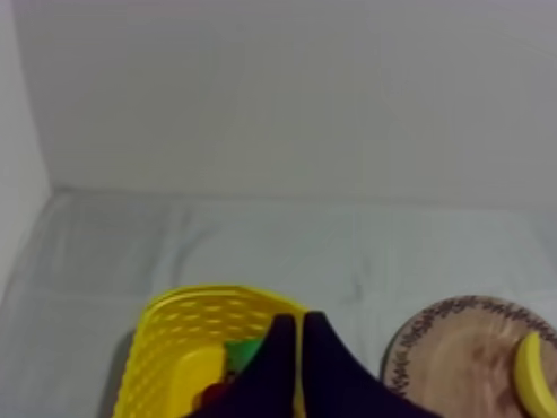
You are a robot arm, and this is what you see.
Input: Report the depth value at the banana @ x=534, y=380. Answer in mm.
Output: About 464mm.
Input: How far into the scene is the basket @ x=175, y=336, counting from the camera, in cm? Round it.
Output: I'd estimate 46cm.
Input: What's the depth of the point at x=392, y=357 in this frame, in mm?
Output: Somewhere near 512mm.
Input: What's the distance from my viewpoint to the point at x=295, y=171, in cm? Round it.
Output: Looks like 70cm.
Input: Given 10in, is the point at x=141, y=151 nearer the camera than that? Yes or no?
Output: No
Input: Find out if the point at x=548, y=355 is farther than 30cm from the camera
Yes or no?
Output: Yes
